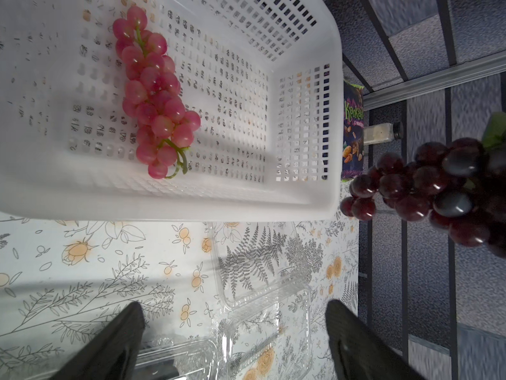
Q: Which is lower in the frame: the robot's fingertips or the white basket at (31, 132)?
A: The robot's fingertips
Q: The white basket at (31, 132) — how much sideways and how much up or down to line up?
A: Left by 161 millimetres, then up by 48 millimetres
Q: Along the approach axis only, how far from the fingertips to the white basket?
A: Roughly 110 millimetres
